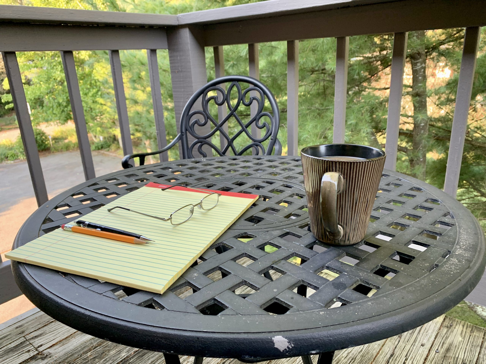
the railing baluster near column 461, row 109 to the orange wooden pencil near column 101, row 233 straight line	36.2 in
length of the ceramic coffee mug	5.1 in
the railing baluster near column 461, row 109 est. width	1.3 in
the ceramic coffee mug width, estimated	3.5 in
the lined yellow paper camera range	23.9 in
